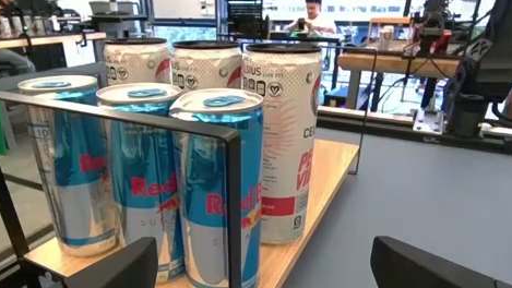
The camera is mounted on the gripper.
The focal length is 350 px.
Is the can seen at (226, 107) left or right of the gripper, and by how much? I'd say 13 mm left.
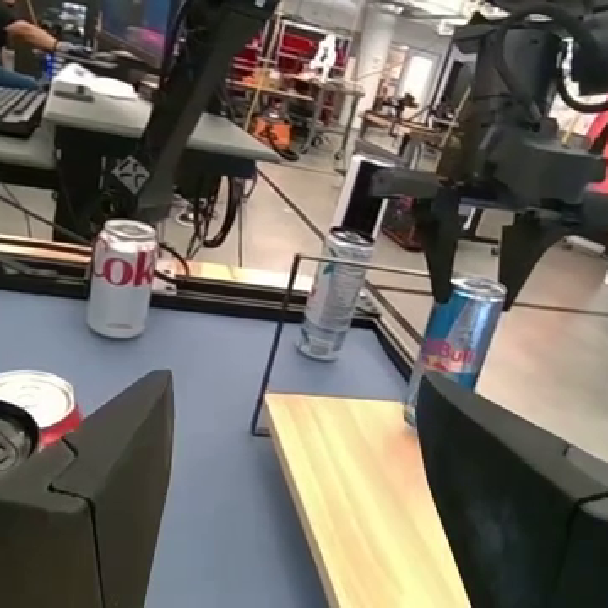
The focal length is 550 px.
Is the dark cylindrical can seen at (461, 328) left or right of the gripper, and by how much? I'd say 164 mm right.
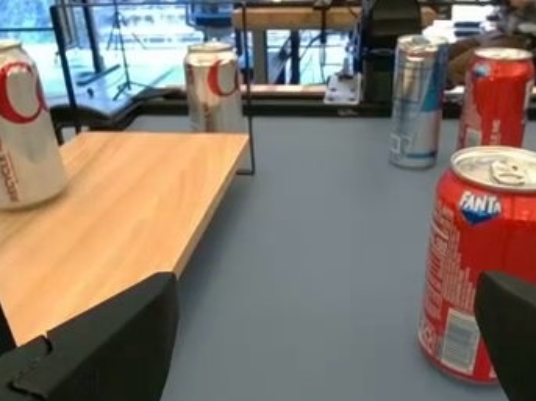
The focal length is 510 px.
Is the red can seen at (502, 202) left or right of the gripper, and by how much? I'd say 91 mm right.
